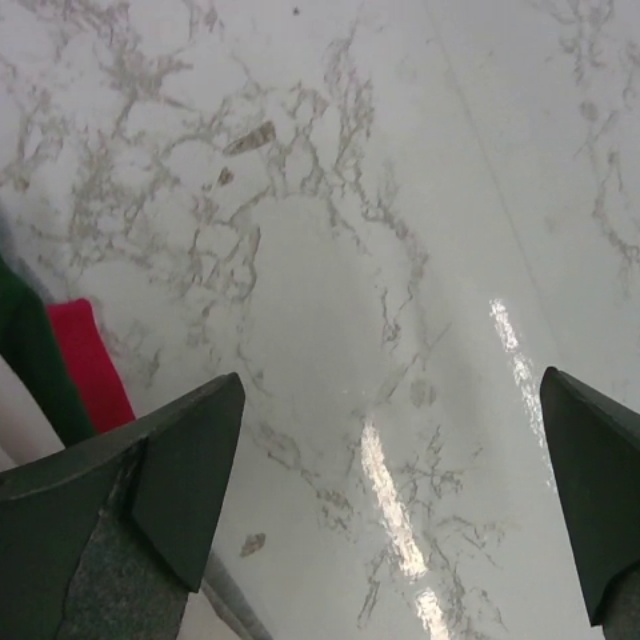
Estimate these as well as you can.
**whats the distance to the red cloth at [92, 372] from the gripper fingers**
10.5 centimetres

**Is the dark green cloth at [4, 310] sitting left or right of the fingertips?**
left

